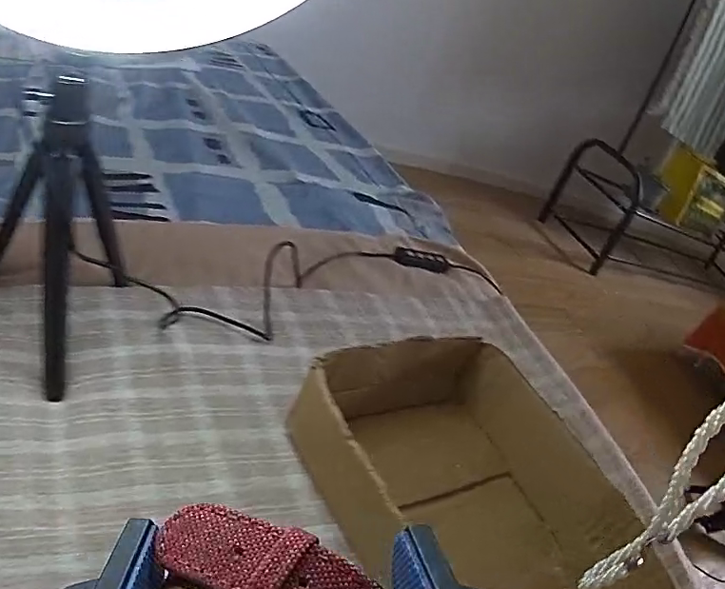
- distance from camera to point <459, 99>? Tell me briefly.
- Around 186 centimetres.
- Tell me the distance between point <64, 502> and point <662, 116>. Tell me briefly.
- Best guess: 197 centimetres.
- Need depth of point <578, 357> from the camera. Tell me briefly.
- Roughly 134 centimetres.
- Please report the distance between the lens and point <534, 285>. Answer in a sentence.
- Its depth is about 156 centimetres.
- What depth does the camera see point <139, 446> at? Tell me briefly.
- Around 32 centimetres.
